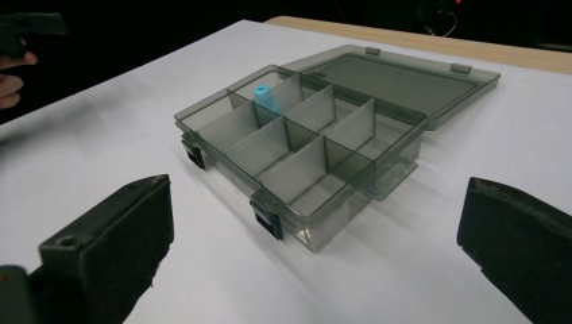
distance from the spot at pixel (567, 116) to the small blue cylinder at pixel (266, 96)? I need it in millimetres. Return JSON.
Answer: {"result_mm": 263}
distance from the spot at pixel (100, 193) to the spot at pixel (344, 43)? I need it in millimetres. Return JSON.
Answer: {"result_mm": 385}
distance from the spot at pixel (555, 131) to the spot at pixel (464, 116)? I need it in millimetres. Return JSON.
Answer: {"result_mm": 65}
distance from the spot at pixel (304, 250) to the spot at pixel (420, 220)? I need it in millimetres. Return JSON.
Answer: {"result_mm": 83}
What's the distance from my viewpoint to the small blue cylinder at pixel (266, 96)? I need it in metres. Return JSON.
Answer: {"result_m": 0.298}
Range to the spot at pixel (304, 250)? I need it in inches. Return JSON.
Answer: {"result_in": 8.0}
